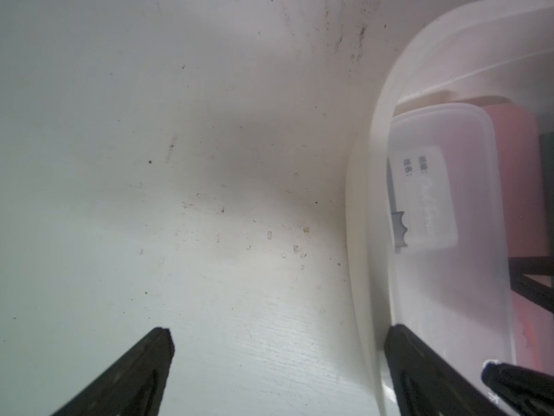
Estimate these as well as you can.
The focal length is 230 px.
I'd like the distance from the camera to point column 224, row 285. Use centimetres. 16.8 cm
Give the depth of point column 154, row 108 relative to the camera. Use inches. 6.2 in
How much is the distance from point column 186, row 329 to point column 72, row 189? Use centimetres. 11.6 cm
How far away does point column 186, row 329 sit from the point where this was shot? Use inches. 6.6 in
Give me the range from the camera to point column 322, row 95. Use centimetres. 16.8 cm
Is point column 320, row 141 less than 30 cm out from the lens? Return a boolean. True
